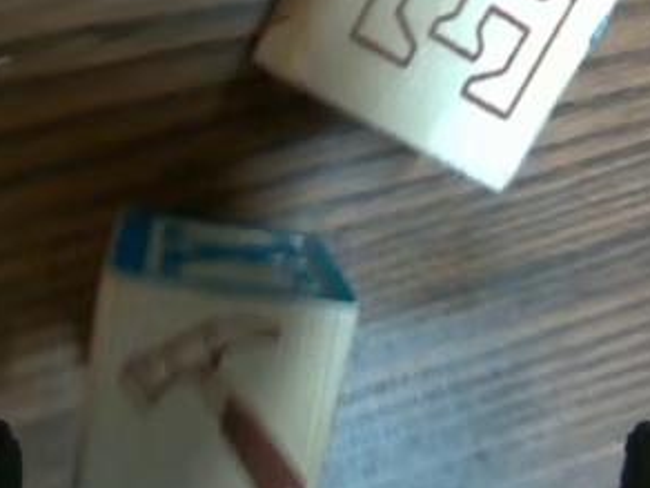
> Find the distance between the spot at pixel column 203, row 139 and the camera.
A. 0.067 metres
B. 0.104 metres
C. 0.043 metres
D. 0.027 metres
B
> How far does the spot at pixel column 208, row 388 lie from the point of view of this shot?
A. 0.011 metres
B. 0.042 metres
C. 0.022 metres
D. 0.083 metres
D
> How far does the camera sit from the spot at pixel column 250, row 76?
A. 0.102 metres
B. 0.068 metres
A
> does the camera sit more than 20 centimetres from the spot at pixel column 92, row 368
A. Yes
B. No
B
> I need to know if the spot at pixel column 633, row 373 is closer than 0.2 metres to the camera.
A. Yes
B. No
A
